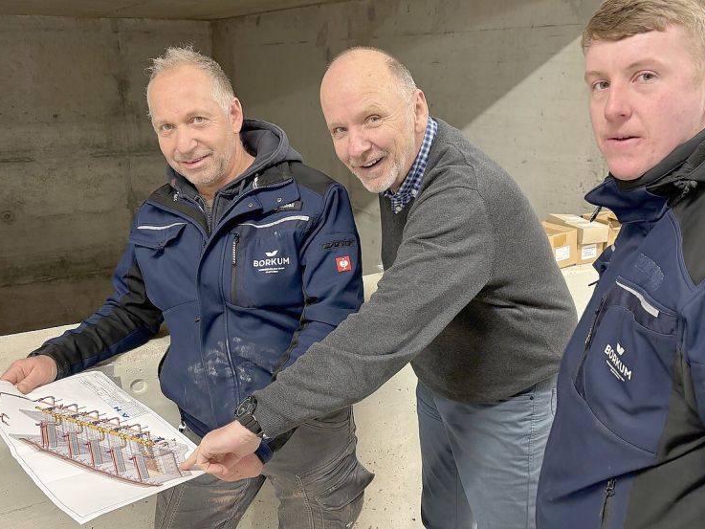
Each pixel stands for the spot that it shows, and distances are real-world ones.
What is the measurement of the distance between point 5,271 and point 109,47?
8.51 feet

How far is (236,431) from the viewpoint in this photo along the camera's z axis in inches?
50.8

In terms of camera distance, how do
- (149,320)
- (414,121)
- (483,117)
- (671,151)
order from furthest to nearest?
(483,117) → (149,320) → (414,121) → (671,151)

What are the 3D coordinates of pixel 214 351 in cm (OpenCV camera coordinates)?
(-34, 21, 158)

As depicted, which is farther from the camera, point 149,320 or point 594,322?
point 149,320

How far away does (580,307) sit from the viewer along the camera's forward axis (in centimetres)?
258

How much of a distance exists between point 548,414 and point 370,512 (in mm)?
1015

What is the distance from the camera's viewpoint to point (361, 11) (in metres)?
4.99

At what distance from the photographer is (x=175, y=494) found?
1719 mm

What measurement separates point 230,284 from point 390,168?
0.47m

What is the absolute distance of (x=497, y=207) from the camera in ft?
4.36

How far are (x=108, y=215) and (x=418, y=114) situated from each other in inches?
254

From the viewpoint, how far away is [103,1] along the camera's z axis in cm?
515

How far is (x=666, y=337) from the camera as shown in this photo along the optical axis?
0.89m

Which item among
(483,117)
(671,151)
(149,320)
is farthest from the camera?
(483,117)

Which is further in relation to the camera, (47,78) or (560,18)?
(47,78)

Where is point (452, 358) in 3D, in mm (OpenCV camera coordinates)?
(246, 229, 1570)

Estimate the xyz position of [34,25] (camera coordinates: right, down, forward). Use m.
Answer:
(-3.15, -2.37, 6.42)

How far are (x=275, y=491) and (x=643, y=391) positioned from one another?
1.15 meters

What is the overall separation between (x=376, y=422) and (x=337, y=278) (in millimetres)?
897

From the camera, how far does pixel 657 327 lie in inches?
35.7

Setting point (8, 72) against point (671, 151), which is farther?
point (8, 72)

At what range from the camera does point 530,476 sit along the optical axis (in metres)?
1.60
